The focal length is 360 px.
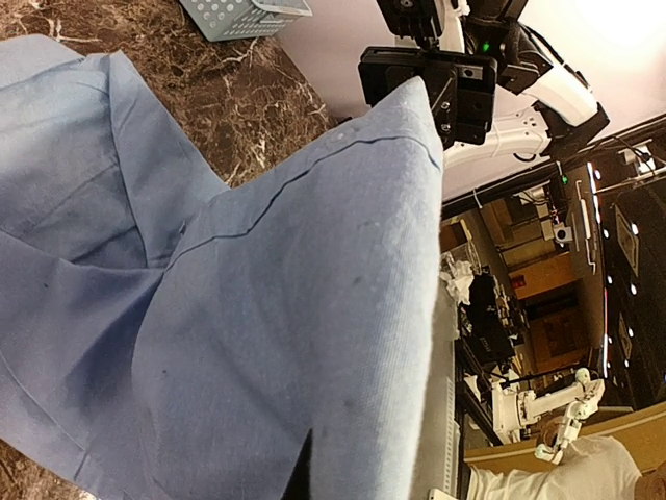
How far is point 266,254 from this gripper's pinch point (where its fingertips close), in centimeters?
7.0

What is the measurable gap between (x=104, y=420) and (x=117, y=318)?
0.06 metres

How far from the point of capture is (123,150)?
0.22m

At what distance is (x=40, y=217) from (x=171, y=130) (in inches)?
4.94

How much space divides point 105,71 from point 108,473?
0.944 ft

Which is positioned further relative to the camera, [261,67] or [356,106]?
[356,106]

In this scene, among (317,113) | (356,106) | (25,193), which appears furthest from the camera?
(356,106)

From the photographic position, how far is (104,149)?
219 mm

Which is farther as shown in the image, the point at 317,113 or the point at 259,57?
the point at 317,113

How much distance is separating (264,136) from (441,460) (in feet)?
1.94

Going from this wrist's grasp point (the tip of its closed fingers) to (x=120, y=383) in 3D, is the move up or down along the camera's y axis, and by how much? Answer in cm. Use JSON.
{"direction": "down", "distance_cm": 2.2}

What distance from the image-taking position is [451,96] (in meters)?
0.22

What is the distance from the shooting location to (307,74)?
64.3 cm

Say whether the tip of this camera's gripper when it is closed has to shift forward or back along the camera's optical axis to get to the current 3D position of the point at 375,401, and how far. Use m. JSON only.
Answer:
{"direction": "back", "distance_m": 0.018}

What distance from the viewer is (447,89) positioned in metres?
0.21

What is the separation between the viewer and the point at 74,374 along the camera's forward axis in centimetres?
15.3

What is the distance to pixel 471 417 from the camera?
2.436 ft

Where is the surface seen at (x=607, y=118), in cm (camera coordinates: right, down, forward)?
(40.4, -18.9, 37.3)

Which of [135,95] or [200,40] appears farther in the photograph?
[200,40]

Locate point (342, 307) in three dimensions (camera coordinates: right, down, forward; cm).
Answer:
(0.5, 1.4, 9.1)

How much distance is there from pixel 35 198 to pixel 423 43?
0.27m

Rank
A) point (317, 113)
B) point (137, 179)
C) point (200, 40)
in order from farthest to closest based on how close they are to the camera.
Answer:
point (317, 113) > point (200, 40) > point (137, 179)

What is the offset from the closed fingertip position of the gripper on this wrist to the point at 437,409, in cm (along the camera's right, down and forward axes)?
(20.4, 23.4, 49.2)

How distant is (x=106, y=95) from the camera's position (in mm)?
226

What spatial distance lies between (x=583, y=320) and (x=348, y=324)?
511.4 centimetres

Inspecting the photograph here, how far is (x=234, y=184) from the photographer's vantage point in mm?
346

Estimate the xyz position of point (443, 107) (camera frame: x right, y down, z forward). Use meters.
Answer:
(0.080, -0.095, 0.216)
